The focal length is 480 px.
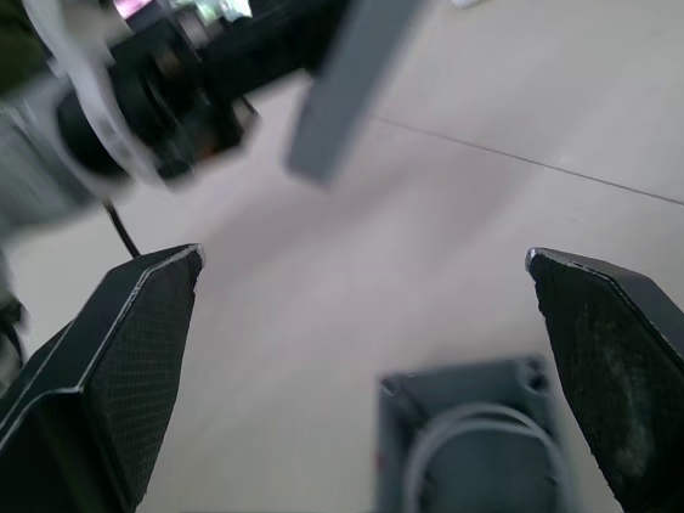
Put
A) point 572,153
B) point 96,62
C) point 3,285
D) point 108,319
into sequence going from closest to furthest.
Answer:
point 108,319 → point 96,62 → point 3,285 → point 572,153

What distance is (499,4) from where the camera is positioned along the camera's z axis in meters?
0.50

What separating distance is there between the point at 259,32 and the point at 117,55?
5.6 centimetres

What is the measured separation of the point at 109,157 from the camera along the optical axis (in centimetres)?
19.4

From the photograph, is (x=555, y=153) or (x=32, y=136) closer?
(x=32, y=136)

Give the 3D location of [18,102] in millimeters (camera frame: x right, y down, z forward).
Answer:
(-139, -66, 194)

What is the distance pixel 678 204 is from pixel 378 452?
7.93 inches

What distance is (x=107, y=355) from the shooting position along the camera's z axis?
0.06 metres

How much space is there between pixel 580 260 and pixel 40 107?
206mm

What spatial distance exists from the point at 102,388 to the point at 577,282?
7.8 cm

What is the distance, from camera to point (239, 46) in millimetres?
169

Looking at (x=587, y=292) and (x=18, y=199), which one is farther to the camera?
(x=18, y=199)

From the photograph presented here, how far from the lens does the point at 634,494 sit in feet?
0.23

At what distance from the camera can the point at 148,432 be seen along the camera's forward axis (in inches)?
2.84

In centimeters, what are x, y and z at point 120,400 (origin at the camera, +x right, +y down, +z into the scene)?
(-3.0, 2.0, 6.4)

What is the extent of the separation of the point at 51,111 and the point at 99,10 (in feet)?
0.15

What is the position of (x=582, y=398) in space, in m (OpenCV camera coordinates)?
(0.042, 0.024, 0.083)

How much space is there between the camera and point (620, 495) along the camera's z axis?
2.86 inches

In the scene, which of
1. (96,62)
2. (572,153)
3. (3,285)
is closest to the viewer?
(96,62)

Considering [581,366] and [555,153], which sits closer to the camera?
[581,366]

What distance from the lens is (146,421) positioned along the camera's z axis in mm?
72

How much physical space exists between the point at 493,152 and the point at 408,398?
211 mm

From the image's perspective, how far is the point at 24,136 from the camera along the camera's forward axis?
0.631 feet
